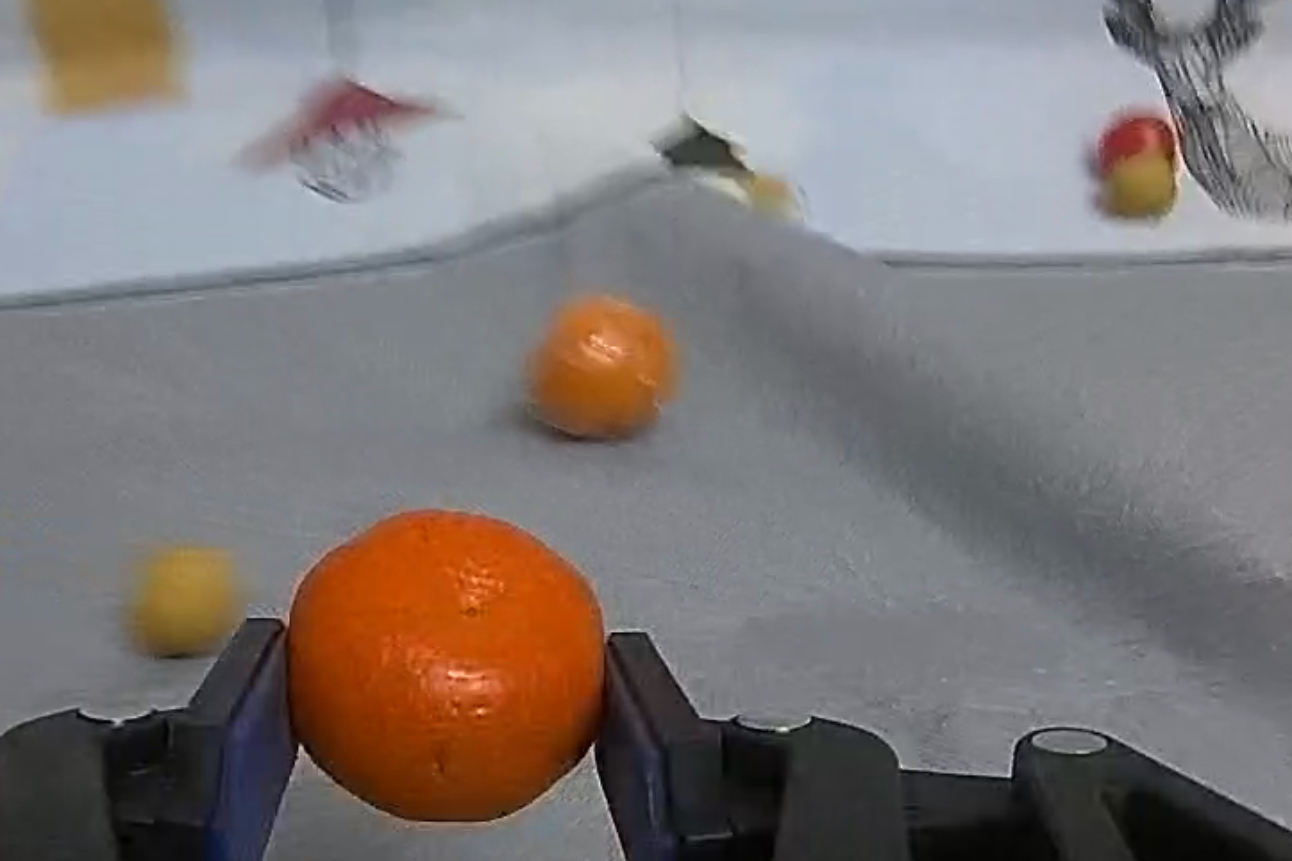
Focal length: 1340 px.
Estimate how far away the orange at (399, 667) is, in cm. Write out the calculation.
Actual size: about 3.1 cm
Endpoints: (288, 667), (604, 667)
Size in pixels = 604 - 288 = 316 px
Distance = focal length * actual size / size in pixels = 1340 * 3.1 / 316 = 13.1 cm
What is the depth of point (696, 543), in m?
0.325
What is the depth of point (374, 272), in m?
0.423
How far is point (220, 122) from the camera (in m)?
0.501
